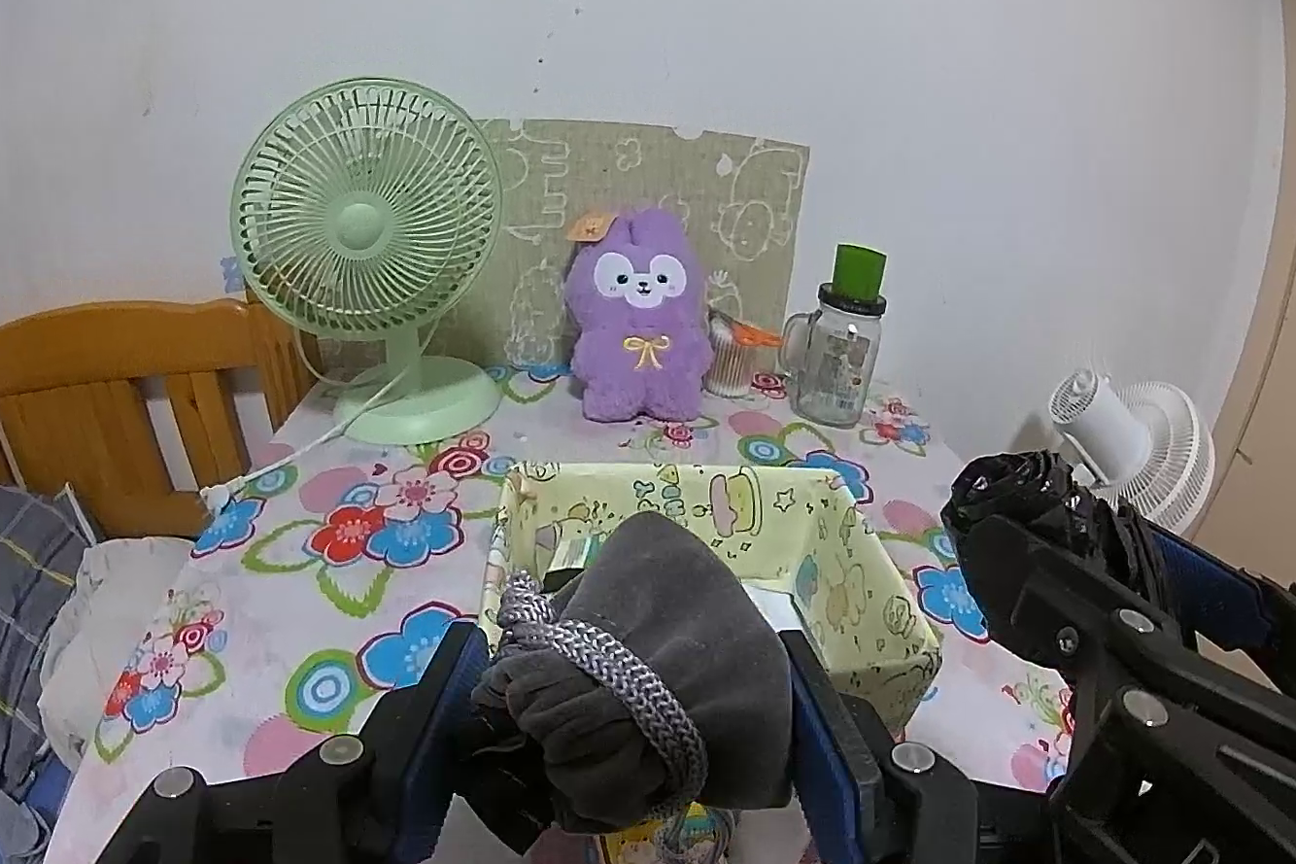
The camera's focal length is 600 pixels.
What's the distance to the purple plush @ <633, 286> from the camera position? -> Around 55.1 centimeters.
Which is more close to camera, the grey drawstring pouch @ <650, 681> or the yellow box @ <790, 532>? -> Going with the grey drawstring pouch.
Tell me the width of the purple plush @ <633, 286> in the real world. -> Close to 12.6 centimeters.
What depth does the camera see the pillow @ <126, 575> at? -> It's roughly 45.9 centimeters from the lens.
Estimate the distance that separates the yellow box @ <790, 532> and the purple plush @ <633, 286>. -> Looks like 30.7 centimeters.
